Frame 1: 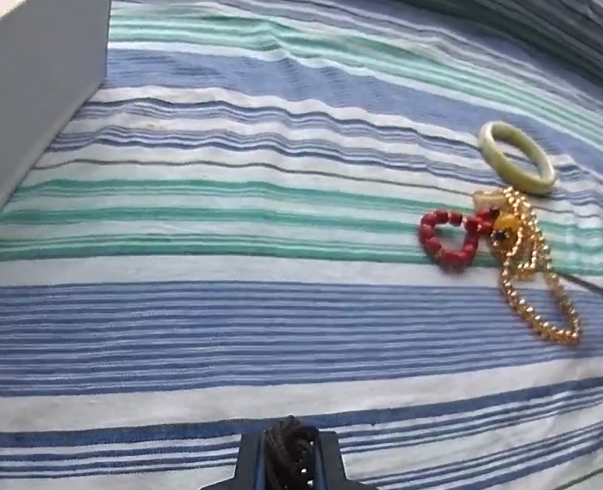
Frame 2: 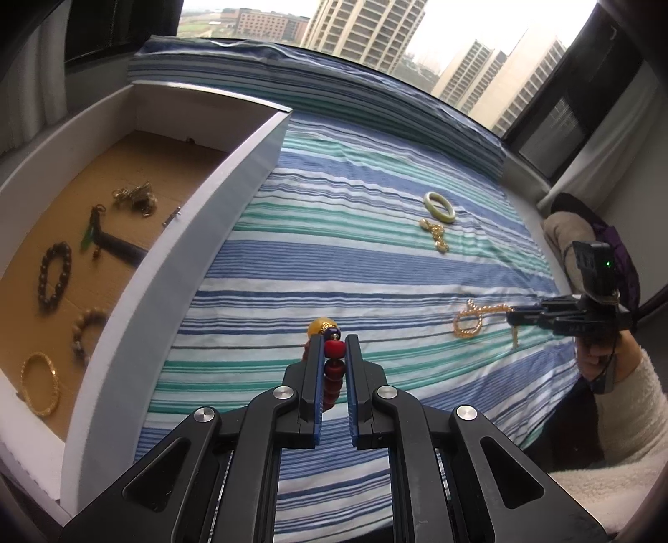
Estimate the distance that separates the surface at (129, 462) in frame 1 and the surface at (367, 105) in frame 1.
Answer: roughly 28.7 centimeters
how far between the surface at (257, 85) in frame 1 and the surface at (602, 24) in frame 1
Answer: roughly 62.1 centimeters
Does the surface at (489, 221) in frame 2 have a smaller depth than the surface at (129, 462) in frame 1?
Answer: no
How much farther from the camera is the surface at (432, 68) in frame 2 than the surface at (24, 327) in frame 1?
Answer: 39.4 centimeters
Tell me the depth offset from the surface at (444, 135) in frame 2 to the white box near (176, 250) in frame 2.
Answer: roughly -47.1 centimeters
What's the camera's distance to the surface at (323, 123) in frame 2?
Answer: roughly 49.5 centimeters
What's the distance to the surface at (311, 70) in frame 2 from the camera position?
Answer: roughly 43.7 centimeters
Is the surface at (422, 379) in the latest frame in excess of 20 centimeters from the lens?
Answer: yes
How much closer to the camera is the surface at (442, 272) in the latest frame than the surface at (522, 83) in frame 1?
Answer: 12.2 centimeters
